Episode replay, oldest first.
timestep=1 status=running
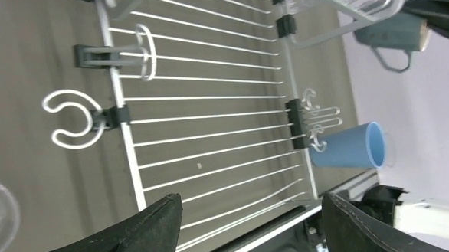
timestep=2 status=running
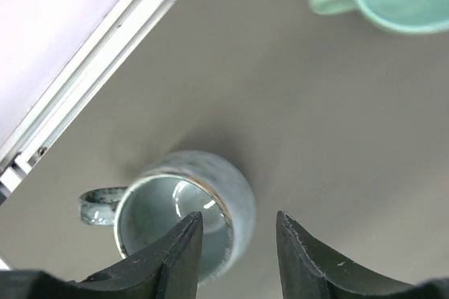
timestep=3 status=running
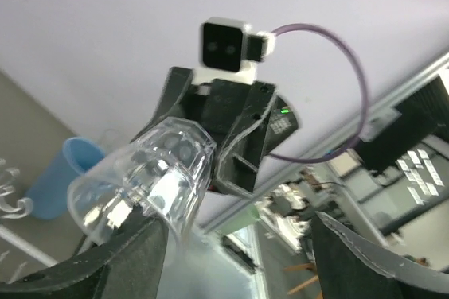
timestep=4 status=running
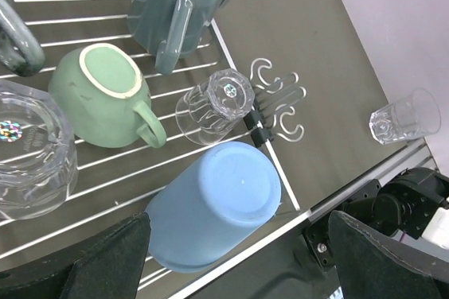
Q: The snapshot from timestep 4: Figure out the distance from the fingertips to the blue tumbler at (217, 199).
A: 4.4 cm
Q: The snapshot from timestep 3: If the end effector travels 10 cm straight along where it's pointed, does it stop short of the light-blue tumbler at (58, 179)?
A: yes
